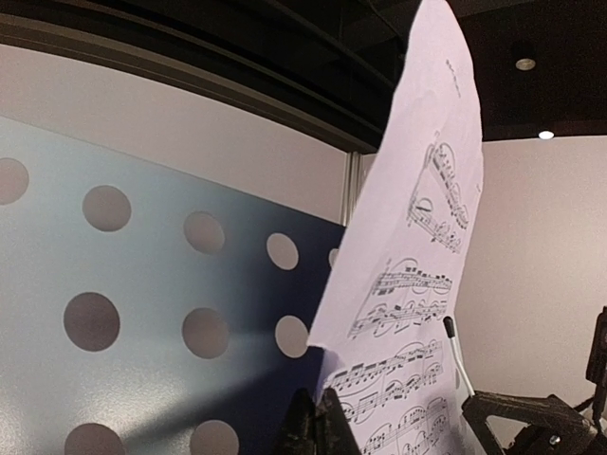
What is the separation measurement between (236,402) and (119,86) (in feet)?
1.71

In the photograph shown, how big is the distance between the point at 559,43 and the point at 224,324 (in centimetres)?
252.7

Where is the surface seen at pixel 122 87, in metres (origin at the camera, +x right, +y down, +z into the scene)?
(-0.310, -0.245, 0.421)

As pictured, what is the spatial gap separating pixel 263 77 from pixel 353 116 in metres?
1.01

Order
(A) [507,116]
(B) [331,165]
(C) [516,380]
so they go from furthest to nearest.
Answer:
(A) [507,116]
(B) [331,165]
(C) [516,380]

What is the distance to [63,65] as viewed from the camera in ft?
1.11

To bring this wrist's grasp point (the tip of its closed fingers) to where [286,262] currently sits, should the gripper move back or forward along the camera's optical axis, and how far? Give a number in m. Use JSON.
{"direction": "forward", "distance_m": 0.066}

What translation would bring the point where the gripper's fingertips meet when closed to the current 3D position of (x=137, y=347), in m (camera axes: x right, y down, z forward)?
(-0.061, -0.015, 0.002)

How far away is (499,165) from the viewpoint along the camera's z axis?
0.56 metres

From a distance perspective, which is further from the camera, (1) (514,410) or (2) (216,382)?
(1) (514,410)

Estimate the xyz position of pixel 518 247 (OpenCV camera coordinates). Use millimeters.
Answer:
(390, 20, 519)

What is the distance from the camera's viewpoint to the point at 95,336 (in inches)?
3.36

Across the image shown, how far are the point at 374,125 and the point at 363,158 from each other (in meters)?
2.63

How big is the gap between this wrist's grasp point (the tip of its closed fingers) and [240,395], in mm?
36

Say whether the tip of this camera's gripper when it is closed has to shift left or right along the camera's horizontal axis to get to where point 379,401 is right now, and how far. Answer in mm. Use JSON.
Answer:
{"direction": "right", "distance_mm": 33}

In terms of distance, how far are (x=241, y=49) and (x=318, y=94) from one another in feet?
2.77

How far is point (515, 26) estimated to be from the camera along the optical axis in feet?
4.88

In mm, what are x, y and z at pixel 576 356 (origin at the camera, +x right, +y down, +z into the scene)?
(470, 212, 406)

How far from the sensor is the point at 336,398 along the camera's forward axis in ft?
0.27

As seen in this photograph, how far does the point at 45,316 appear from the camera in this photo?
7.5 cm

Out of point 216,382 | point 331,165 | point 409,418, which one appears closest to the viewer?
point 216,382

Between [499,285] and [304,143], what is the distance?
0.52 m

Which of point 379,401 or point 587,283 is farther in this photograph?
point 587,283

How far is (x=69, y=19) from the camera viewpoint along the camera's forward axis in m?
1.27

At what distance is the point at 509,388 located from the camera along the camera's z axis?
1.598ft

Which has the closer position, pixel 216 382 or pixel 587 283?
pixel 216 382

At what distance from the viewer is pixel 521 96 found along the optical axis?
2.21 meters
